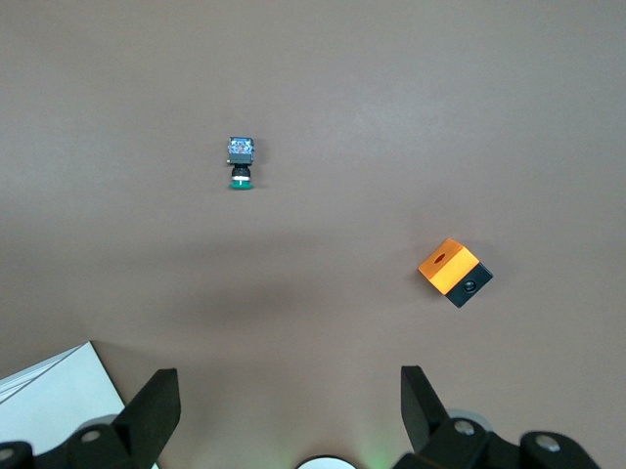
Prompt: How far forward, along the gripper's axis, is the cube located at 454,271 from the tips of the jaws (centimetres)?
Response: 38.4 cm

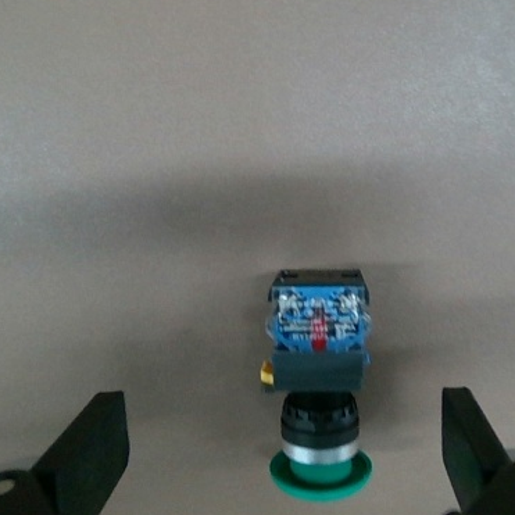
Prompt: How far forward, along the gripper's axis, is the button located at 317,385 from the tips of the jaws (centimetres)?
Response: 2.2 cm

